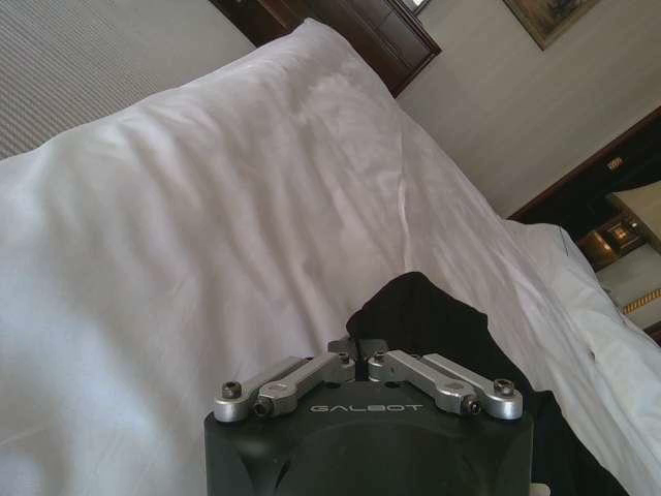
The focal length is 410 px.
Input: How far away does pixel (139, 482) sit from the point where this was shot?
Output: 15.1 cm.
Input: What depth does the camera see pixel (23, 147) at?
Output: 42.8 cm.
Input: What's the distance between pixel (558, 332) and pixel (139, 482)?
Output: 85.6 cm.
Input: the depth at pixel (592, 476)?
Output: 49.2 cm.
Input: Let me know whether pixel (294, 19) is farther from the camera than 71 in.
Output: No.
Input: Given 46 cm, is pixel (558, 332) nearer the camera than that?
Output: No.
